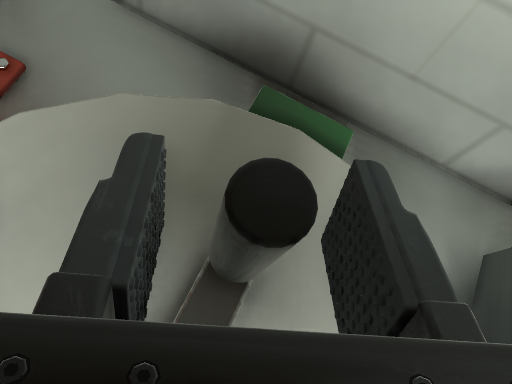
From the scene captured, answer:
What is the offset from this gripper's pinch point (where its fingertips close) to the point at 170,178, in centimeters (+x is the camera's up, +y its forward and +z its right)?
(0.7, 5.6, -3.8)

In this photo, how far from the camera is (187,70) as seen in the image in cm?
46.4

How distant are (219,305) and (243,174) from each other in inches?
2.76

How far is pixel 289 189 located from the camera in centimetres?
10.1

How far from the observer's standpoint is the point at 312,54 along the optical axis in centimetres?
41.7

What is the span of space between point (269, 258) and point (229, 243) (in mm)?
12

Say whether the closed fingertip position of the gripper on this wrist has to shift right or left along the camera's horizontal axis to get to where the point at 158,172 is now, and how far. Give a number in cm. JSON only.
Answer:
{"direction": "left", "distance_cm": 2.4}

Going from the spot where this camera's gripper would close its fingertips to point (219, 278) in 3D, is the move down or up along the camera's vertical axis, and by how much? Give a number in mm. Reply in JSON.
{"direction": "down", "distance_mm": 33}

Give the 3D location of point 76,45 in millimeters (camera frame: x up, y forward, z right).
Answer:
(163, 450, -200)

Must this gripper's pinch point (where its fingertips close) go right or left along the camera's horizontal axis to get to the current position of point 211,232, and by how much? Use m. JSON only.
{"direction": "left", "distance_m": 0.019}

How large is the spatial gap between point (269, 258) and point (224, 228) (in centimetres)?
1.5

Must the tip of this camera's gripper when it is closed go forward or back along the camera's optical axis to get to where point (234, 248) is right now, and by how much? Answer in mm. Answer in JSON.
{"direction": "back", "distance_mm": 21}

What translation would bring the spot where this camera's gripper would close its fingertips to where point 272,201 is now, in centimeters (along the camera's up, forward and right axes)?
(-0.2, -3.2, 0.5)

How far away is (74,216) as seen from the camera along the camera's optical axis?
174 mm

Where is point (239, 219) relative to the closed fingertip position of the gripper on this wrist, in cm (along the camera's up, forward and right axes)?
(-0.6, -3.5, -0.3)

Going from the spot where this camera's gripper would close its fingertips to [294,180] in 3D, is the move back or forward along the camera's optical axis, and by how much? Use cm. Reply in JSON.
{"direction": "back", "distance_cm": 2.9}

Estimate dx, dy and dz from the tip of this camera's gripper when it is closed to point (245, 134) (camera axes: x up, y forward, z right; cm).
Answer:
(2.9, 7.0, -0.4)

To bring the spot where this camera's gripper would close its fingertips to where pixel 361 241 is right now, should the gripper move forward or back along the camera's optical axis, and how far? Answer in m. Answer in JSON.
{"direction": "back", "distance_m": 0.021}

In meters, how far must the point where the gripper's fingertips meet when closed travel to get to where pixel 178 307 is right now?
0.068

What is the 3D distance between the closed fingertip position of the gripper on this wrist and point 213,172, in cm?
6.4
